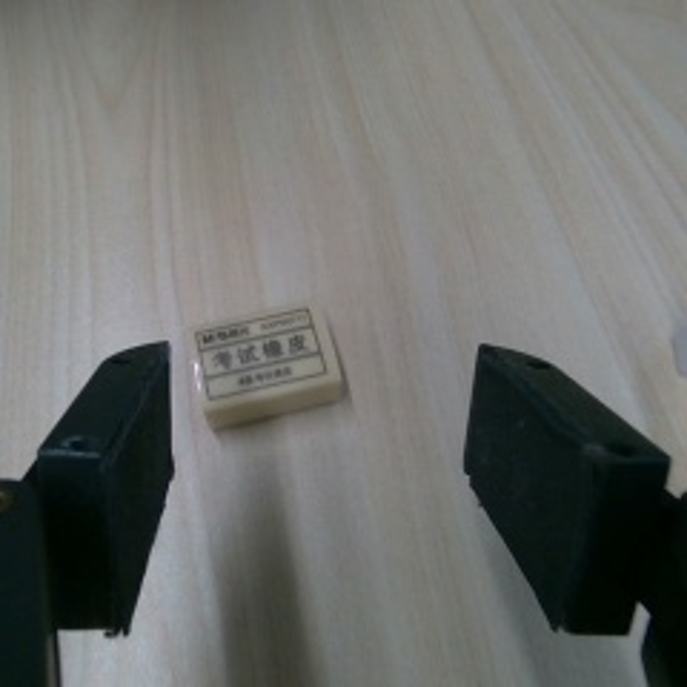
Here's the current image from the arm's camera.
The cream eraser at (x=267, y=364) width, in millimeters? About 32 millimeters, judging by the image.
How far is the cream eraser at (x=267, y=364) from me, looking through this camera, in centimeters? I'd estimate 14.2 centimeters.
